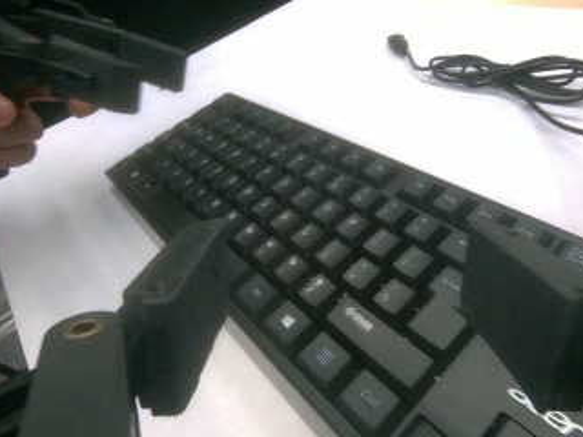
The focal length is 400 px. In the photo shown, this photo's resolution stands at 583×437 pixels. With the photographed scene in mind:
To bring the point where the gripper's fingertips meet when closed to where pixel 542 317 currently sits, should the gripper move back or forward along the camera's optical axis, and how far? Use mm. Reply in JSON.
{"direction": "back", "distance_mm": 42}

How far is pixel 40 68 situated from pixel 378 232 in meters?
0.174

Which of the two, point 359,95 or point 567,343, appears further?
point 359,95

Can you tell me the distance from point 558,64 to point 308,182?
0.626 feet

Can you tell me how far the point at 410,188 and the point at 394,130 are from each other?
0.314 ft

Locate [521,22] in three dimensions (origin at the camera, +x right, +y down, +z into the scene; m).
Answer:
(0.214, -0.182, 0.355)

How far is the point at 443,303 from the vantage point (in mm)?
158

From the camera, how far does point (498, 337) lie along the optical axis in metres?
0.083

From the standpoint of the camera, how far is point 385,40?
1.319 feet

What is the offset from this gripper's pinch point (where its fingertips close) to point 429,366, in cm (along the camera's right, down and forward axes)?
(3.7, 4.8, 3.1)

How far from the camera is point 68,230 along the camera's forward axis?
305 mm

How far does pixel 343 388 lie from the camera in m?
0.148

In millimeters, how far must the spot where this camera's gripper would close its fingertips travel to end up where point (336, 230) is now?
91

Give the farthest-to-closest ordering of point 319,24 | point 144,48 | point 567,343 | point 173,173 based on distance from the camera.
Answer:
point 319,24, point 173,173, point 144,48, point 567,343

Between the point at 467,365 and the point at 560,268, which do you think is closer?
the point at 560,268

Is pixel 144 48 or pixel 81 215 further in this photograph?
pixel 81 215

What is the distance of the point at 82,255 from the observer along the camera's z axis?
27.7 cm

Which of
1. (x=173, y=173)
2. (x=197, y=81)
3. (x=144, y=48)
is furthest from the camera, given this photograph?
(x=197, y=81)

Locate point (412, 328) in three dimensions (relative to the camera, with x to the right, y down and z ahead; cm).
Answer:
(4.8, 4.3, 15.4)

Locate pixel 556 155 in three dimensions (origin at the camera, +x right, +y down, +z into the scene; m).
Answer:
(0.158, -0.037, 0.227)

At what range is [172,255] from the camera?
0.269 ft

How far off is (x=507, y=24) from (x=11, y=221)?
47.1 cm

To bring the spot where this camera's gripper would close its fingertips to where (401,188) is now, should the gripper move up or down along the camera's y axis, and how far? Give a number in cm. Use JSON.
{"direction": "up", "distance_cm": 2.3}

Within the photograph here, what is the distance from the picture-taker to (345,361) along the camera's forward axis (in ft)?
0.504

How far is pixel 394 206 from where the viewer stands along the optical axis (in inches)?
7.92

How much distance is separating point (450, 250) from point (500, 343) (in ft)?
0.311

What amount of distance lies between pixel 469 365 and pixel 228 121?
248 mm
